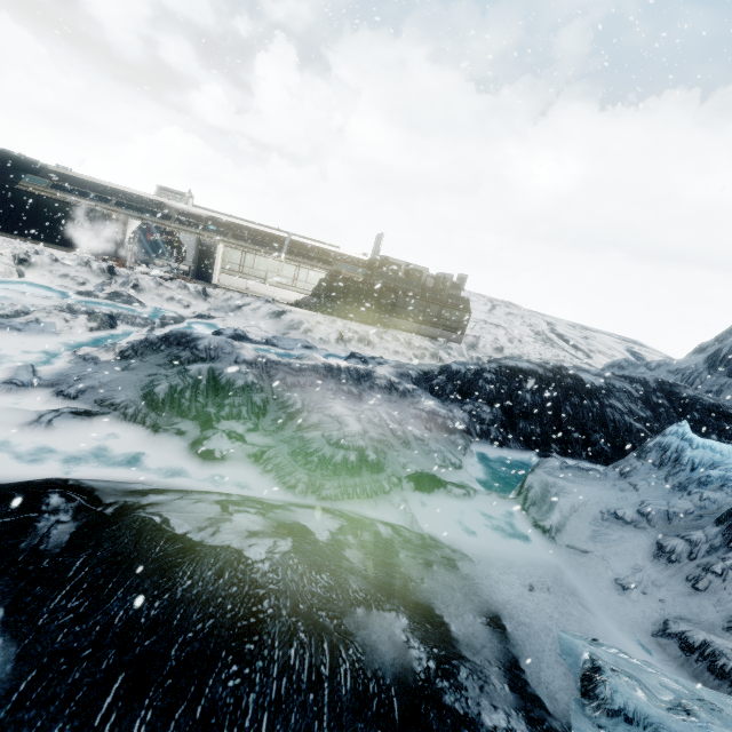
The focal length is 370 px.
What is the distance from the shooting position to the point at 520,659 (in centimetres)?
501

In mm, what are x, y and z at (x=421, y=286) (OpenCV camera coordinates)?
(4177, -5986, 27562)

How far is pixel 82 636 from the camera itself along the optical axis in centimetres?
354

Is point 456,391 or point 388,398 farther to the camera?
point 456,391

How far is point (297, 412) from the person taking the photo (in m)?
9.80

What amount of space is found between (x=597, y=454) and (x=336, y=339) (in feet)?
44.8

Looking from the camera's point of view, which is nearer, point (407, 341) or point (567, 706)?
point (567, 706)

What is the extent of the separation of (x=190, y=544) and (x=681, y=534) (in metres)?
9.25

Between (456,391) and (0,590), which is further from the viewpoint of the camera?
(456,391)

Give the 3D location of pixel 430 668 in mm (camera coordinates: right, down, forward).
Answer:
(739, 3461, 4188)

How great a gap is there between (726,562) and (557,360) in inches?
1080

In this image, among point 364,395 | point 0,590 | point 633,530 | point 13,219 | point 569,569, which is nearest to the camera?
point 0,590

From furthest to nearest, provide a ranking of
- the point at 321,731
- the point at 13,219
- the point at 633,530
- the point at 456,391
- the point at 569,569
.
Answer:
1. the point at 13,219
2. the point at 456,391
3. the point at 633,530
4. the point at 569,569
5. the point at 321,731

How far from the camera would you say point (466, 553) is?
23.5 feet

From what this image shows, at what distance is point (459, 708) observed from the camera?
396 centimetres

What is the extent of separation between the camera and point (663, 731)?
4.20 metres

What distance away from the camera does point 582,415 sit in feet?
51.4

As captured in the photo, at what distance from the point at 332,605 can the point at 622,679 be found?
4.05 m

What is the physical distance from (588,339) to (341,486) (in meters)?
51.5

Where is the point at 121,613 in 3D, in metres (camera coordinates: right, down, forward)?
(-2.49, 2.52, 3.72)

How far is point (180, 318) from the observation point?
17.6 metres

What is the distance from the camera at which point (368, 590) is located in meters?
4.79

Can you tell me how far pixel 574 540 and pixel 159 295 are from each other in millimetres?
21361
